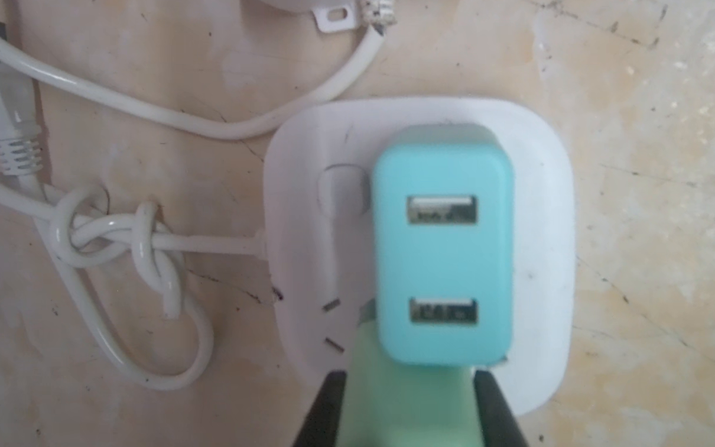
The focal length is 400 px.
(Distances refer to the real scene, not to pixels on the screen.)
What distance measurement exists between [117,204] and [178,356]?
73mm

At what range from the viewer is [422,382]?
8.0cm

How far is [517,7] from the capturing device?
0.119 m

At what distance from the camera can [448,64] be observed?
0.131m

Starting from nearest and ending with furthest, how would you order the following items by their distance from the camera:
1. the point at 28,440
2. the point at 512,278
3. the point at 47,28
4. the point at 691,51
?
the point at 512,278, the point at 691,51, the point at 47,28, the point at 28,440

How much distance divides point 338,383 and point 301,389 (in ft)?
0.360

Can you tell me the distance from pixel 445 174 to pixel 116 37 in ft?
0.553

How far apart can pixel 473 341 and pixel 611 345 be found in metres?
0.100

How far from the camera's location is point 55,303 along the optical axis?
23.0 centimetres

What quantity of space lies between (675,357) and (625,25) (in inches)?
4.33

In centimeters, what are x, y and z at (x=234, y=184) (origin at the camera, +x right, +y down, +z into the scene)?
(-5.0, -1.7, 17.5)

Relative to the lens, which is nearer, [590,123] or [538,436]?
[590,123]

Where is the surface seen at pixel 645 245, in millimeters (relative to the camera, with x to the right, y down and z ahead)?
(100, 7, 128)

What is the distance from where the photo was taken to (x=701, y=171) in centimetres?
11.5

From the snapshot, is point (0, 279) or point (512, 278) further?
point (0, 279)

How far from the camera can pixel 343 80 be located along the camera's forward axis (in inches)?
5.12

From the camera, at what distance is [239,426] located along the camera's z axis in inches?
8.41

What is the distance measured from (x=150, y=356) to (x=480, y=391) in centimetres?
18.4

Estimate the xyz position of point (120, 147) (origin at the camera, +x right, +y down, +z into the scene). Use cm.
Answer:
(-10.3, -3.3, 18.9)

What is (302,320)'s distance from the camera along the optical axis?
5.72 inches

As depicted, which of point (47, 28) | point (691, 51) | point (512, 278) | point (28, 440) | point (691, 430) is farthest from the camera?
point (28, 440)

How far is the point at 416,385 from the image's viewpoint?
79 millimetres

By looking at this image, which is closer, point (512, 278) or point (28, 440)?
point (512, 278)
